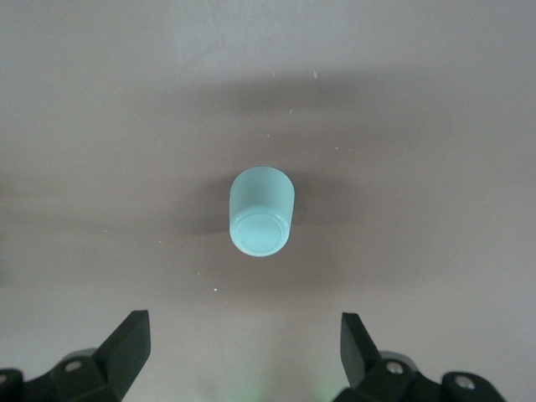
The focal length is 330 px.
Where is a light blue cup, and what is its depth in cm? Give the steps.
Position in the image: (261, 200)
Edge pixels: (229, 211), (292, 211)
Apparent span = 292 - 229 = 63 px
Actual span ≈ 6.3 cm
Distance from the camera = focal length · actual span / apparent span = 330 · 6.3 / 63 = 33.0 cm
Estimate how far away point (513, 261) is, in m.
0.418
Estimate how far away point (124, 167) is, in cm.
36.2
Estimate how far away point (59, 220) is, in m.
0.395
